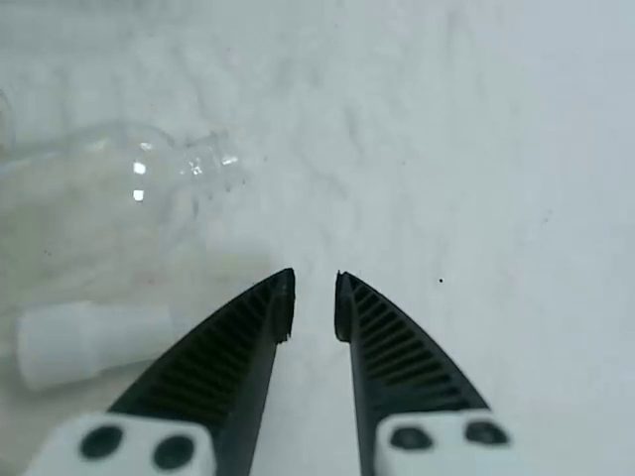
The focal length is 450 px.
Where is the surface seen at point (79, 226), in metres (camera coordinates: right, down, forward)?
(-0.084, -0.004, 0.153)

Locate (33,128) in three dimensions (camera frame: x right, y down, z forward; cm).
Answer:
(-10.3, -3.9, 15.7)

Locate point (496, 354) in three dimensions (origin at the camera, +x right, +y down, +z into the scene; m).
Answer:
(0.065, 0.045, 0.172)

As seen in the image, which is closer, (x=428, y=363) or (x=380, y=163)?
(x=428, y=363)

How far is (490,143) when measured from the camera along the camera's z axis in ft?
0.63

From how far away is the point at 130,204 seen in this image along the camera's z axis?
0.16 metres

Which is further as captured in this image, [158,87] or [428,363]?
[158,87]

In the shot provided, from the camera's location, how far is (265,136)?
0.572 ft

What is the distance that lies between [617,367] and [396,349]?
12.8cm

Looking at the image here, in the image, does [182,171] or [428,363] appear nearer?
[428,363]

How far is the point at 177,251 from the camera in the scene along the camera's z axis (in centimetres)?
15.8

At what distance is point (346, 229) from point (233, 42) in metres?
0.09

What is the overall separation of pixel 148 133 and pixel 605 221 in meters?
0.19

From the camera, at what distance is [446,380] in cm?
9.3

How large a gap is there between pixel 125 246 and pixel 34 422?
61 mm

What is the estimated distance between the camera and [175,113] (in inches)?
6.64

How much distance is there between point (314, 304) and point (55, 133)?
0.361ft

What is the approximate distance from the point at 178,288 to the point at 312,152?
0.07m

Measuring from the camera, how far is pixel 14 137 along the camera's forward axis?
155 mm

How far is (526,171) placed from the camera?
192 millimetres

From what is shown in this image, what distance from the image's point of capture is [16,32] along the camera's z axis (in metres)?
0.16
